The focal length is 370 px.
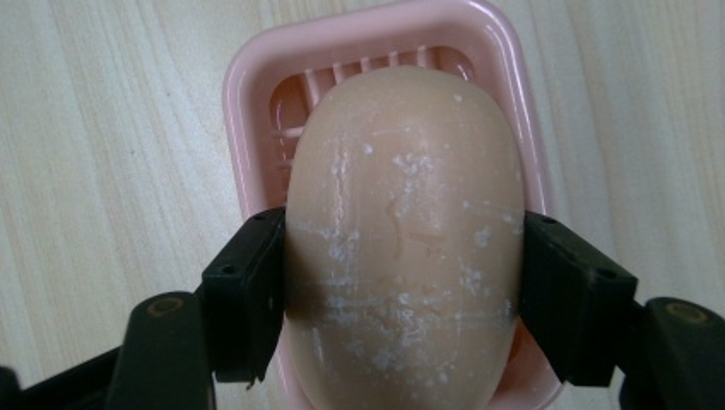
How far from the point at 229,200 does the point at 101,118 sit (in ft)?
0.190

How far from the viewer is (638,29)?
5.17 inches

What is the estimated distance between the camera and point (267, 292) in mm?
73

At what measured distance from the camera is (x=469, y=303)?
71 millimetres

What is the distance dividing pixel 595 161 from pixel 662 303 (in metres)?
0.085

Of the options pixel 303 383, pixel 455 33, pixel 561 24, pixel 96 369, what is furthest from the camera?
pixel 561 24

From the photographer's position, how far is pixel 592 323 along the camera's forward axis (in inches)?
2.56

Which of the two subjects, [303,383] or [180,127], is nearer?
[303,383]

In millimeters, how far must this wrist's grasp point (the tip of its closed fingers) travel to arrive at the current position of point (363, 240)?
43

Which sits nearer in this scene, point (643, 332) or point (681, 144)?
point (643, 332)

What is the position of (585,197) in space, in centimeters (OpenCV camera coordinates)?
(8.2, -0.3, 13.5)

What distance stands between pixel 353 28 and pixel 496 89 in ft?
0.142

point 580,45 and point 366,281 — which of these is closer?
point 366,281

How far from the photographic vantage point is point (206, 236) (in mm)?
140

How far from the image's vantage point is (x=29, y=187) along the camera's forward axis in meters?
0.141

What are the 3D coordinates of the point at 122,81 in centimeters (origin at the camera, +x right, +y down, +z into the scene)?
(-9.0, -4.6, 13.9)

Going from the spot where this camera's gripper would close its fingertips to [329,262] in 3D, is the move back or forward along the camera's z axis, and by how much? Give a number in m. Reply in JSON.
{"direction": "back", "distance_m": 0.040}

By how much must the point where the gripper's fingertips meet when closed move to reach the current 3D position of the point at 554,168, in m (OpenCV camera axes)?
(0.062, -0.020, 0.023)

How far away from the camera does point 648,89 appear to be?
0.132 meters

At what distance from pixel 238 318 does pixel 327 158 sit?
0.034 meters

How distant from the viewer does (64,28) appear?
13.9 centimetres

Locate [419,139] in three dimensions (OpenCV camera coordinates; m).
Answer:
(0.011, -0.012, 0.071)

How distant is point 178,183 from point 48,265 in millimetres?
61

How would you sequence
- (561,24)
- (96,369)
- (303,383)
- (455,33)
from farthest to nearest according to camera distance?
1. (561,24)
2. (455,33)
3. (303,383)
4. (96,369)

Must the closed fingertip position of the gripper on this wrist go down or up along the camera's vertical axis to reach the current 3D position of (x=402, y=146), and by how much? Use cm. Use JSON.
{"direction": "up", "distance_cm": 1.8}

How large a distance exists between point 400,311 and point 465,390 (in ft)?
0.070

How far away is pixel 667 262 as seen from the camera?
5.30 inches
